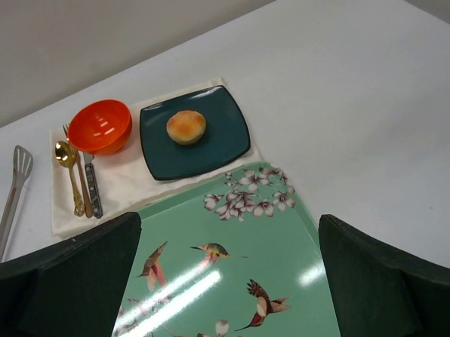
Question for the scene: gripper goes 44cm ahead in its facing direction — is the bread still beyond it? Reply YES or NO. NO
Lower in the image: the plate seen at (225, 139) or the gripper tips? In the image, the gripper tips appear lower than the plate seen at (225, 139).
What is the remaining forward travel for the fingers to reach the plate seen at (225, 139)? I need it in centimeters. Around 30.0cm to go.
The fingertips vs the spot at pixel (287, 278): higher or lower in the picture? In the picture, the fingertips appear higher than the spot at pixel (287, 278).
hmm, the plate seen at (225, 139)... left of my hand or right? Should be left.
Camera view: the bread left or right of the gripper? Going by the photo, left.
